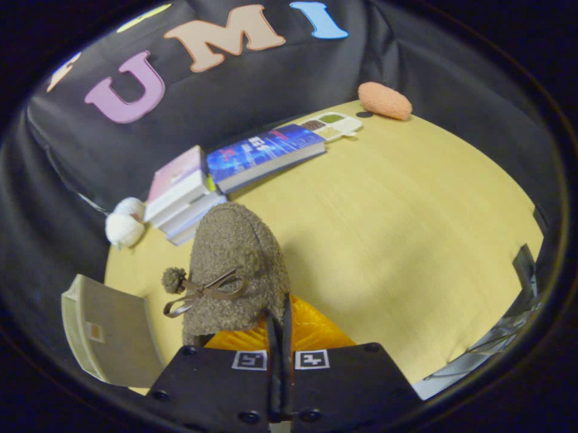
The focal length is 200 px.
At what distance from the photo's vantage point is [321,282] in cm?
27.1

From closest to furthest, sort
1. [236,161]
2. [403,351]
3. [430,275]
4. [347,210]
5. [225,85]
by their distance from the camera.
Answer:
[403,351] → [430,275] → [347,210] → [236,161] → [225,85]

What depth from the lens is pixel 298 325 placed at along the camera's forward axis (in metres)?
0.100

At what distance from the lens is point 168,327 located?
0.872 ft

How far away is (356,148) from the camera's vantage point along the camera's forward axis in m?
0.450

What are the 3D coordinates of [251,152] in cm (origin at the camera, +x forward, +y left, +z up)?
(45.7, 8.9, 18.1)

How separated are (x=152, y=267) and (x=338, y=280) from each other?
0.430m

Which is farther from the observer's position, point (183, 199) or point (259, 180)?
point (259, 180)

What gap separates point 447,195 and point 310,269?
31.6 cm

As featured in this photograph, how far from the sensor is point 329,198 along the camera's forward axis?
37.3cm

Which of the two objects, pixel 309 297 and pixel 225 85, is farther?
pixel 225 85

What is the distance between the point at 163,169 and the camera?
515mm

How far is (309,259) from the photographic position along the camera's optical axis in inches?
11.88

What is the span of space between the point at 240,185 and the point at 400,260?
1.185ft

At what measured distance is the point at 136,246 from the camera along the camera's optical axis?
468 mm

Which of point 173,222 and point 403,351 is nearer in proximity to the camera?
point 403,351

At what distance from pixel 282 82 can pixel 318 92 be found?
156mm

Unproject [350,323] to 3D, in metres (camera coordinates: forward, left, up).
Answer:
(0.217, -0.084, -0.162)

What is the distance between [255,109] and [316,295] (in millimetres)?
744

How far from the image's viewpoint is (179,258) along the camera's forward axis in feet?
1.266

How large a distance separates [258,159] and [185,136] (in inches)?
17.79

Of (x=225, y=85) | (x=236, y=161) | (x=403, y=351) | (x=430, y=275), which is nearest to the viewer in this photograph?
(x=403, y=351)

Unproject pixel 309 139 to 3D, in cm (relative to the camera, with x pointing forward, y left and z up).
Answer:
(44.5, -5.1, 21.5)
